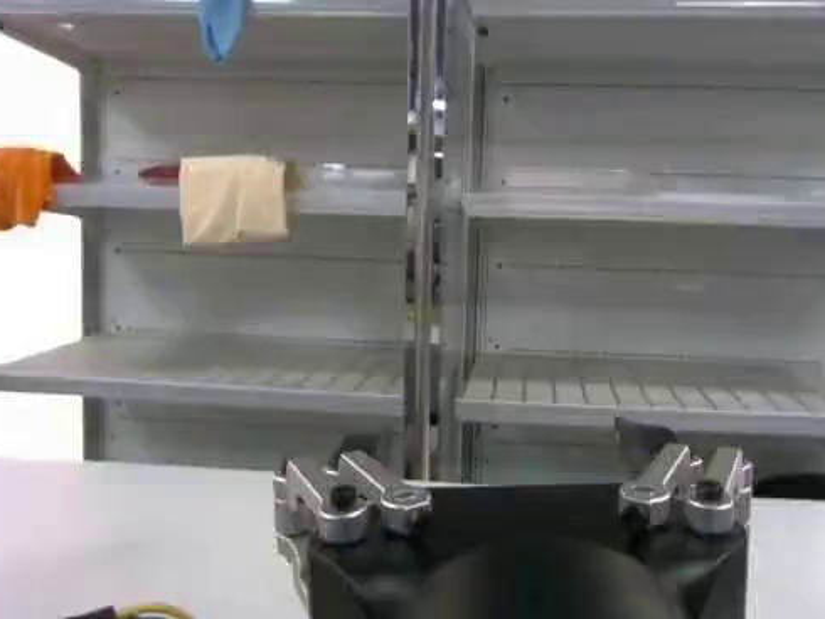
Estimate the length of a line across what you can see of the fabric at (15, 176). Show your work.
Real size ≈ 14.0 cm
Edge pixels: (15, 148), (15, 226)
Size in the image = 226 - 148 = 78 px
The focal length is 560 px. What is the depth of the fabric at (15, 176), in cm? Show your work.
Depth = focal length * real size / size in the image = 560 * 14.0 / 78 = 100.5 cm
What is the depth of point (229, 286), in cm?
139.1
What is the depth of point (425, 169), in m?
0.848
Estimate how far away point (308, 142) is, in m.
1.358
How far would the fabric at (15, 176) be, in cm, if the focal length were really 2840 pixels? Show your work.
Depth = focal length * real size / size in the image = 2840 * 14.0 / 78 = 509.7 cm
